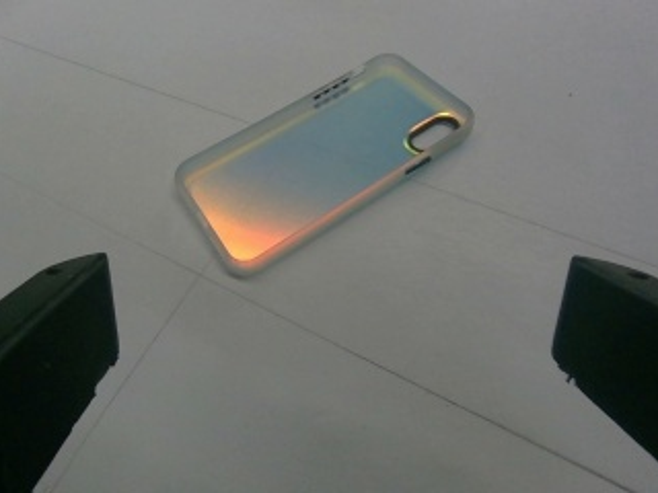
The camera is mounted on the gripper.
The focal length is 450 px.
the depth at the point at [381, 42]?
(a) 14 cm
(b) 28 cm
b

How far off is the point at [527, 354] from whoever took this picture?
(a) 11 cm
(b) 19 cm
b

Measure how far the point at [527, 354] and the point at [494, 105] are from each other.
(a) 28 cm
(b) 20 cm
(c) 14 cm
c

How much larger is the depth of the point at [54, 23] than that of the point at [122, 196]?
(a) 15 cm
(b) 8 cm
b

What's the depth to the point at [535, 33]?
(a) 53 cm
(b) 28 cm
b

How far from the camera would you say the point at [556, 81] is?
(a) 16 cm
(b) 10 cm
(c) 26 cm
c

